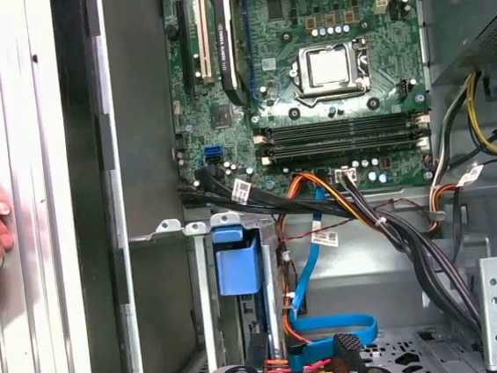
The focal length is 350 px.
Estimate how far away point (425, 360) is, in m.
0.29
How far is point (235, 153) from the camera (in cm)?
34.4
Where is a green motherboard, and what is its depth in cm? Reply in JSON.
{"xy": [331, 74], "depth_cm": 33.0}
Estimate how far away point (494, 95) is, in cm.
33.1
